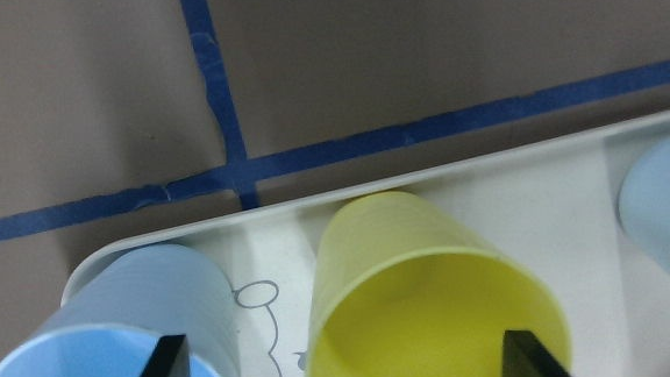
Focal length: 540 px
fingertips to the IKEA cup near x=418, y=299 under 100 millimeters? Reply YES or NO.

YES.

